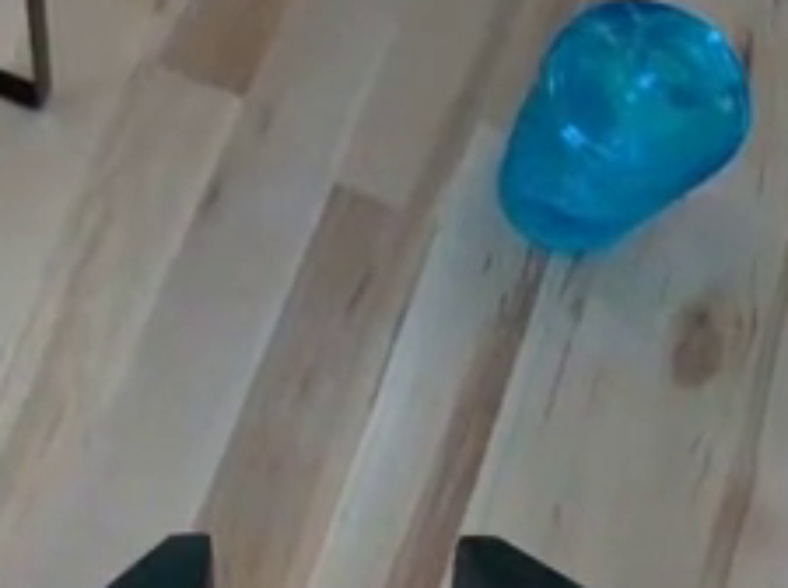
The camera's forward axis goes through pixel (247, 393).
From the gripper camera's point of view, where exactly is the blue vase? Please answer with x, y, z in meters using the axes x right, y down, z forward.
(0.124, -0.086, 0.364)
